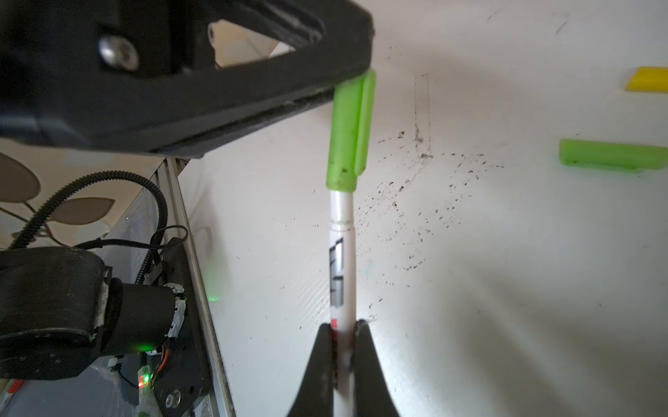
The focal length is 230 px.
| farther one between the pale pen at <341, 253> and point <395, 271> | Point <395, 271>. |
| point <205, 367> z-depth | 228 millimetres. |
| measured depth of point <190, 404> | 213 millimetres. |
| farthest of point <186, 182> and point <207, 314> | Point <186, 182>. |
